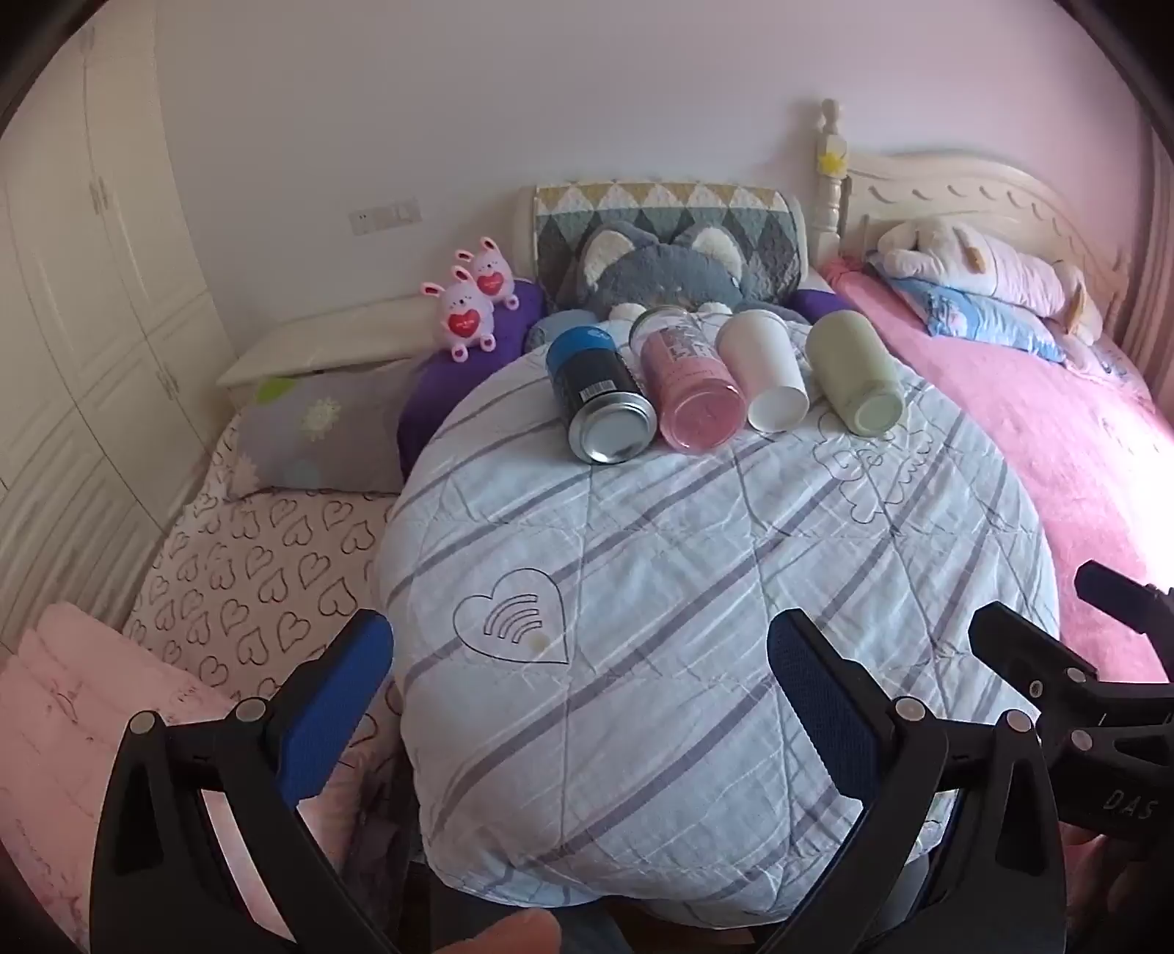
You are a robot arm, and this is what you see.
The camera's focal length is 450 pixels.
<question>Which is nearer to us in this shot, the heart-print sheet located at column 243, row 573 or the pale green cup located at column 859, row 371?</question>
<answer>The pale green cup.</answer>
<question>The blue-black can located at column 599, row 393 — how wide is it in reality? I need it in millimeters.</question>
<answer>Approx. 56 millimeters.</answer>
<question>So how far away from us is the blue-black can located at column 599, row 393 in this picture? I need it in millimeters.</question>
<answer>Approx. 302 millimeters.</answer>
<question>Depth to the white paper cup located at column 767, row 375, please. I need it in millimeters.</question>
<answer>Approx. 326 millimeters.</answer>
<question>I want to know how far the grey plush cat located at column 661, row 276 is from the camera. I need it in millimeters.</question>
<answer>Approx. 900 millimeters.</answer>
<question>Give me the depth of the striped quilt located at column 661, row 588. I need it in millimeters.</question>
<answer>Approx. 256 millimeters.</answer>
